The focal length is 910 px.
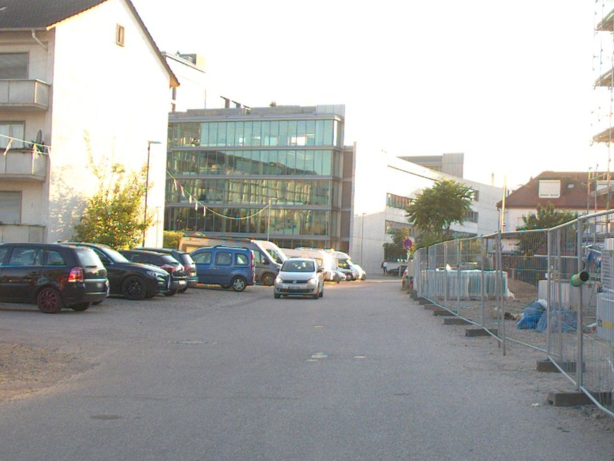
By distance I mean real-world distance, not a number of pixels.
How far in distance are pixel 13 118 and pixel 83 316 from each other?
1934cm

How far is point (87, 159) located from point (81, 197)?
1.64 m

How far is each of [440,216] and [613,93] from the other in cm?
2038

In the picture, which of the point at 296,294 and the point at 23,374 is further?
the point at 296,294

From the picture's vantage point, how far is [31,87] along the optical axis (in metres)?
37.7

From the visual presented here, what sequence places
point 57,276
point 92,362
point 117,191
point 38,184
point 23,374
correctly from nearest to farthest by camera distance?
point 23,374 → point 92,362 → point 57,276 → point 38,184 → point 117,191

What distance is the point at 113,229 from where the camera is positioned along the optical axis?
39919 mm

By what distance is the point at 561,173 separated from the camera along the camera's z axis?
73517 millimetres

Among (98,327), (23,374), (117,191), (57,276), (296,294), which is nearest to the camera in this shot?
(23,374)

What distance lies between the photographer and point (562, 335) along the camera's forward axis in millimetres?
11676

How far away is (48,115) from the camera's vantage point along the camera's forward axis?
3848 centimetres

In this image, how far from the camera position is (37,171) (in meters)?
37.8

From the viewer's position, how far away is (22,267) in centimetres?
2300

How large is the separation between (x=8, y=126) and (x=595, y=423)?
35278mm

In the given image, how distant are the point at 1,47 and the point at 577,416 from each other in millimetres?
35705

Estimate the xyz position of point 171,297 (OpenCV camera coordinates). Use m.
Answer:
(-4.65, 2.21, 31.76)

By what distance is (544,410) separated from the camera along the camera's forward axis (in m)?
9.23

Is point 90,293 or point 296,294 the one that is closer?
point 90,293

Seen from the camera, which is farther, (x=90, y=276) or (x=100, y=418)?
(x=90, y=276)

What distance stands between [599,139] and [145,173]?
20.3m

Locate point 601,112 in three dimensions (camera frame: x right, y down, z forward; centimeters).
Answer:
(1109, -426, 3349)

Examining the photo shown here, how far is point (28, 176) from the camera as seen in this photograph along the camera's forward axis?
1482 inches

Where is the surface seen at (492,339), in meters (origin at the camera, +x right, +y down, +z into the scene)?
(3.58, 2.01, 17.28)
